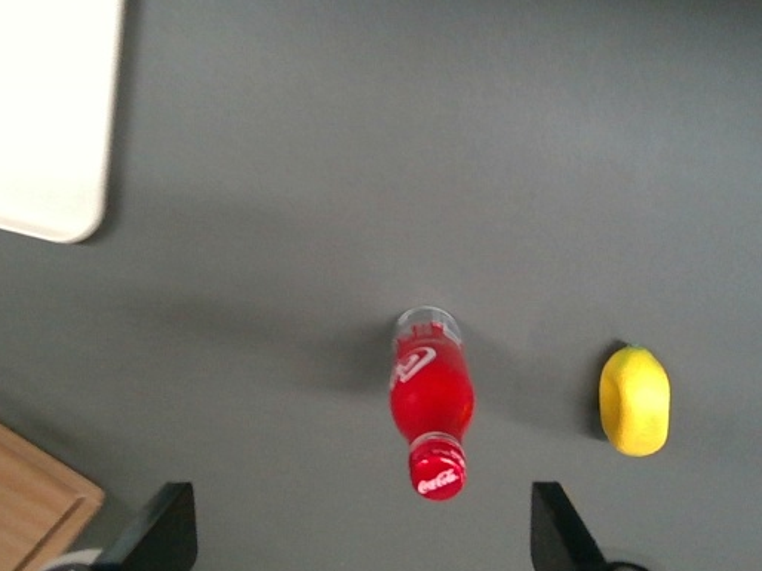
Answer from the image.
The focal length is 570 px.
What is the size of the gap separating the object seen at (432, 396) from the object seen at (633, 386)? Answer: 4.6 in
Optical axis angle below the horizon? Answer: 73 degrees
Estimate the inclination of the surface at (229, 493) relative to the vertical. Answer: 90 degrees
